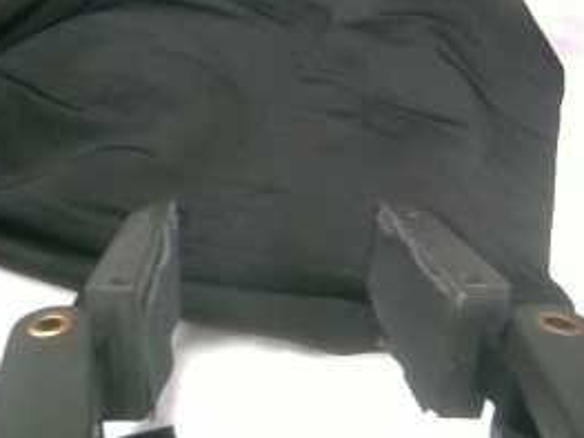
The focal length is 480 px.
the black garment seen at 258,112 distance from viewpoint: 166 millimeters
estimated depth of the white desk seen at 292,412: 123 millimeters
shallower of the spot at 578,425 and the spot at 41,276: the spot at 578,425
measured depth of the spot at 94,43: 163 millimeters
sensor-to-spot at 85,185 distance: 123 millimeters
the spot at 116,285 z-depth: 67 millimeters
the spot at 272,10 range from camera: 194 millimeters
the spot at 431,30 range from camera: 206 millimeters
